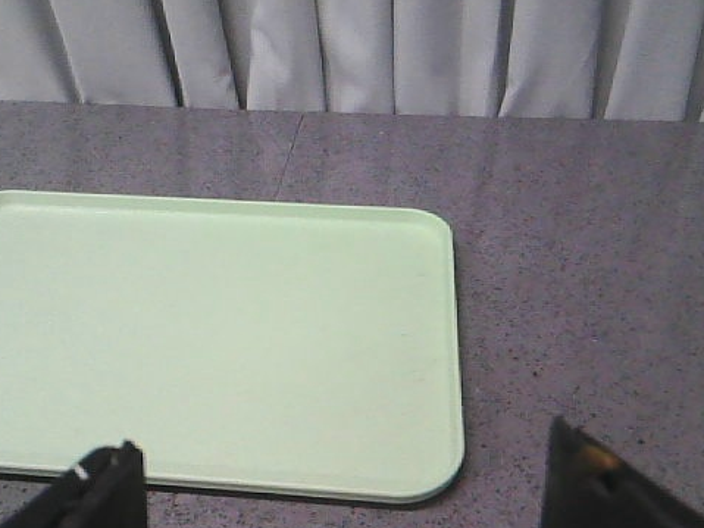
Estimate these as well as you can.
the light green tray at (269, 344) forward separation from fingertips along the gripper's axis: 306 mm.
